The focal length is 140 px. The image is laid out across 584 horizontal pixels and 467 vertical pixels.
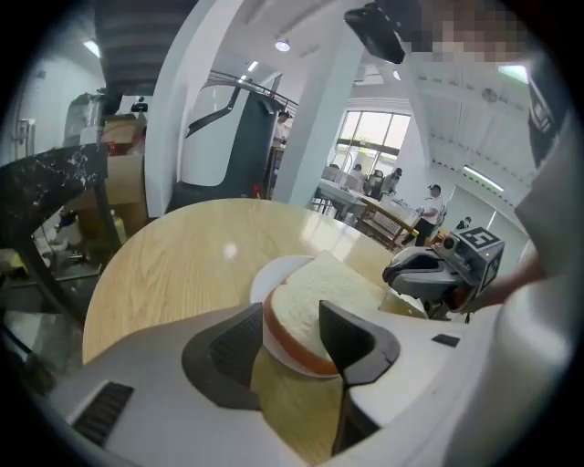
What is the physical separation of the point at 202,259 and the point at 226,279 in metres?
0.05

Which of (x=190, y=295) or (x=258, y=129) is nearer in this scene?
(x=190, y=295)

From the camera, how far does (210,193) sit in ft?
2.73

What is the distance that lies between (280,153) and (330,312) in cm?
119.3

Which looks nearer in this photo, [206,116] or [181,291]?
[181,291]

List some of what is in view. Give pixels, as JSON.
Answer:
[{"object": "plate", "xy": [274, 279]}]

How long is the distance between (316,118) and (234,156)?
56.1 cm

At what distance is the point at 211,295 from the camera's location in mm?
132

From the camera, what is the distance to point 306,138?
0.66 meters

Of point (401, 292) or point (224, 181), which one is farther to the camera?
point (224, 181)

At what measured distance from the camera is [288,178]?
0.80 metres

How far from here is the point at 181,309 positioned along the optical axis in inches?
4.21

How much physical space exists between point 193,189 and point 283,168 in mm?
603

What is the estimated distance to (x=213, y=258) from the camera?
0.577 feet

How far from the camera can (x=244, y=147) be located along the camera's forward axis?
811mm

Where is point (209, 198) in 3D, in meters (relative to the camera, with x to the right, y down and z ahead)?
(-0.561, -0.237, 0.841)

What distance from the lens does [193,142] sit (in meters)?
0.63

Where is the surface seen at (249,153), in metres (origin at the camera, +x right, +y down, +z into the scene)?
(-0.294, -0.554, 0.857)
